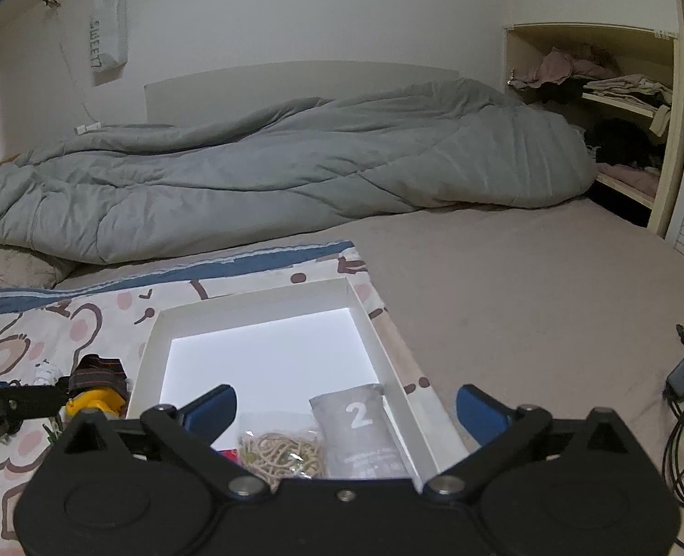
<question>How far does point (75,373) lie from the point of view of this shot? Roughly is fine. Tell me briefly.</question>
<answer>Point (75,373) has a depth from the camera of 31 cm.</answer>
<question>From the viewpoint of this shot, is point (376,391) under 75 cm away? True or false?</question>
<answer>true</answer>
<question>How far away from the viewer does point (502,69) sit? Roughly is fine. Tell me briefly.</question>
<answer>By my estimate, point (502,69) is 115 cm from the camera.</answer>
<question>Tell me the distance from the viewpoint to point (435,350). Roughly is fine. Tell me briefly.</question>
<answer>The distance from the camera to point (435,350) is 43 cm.</answer>
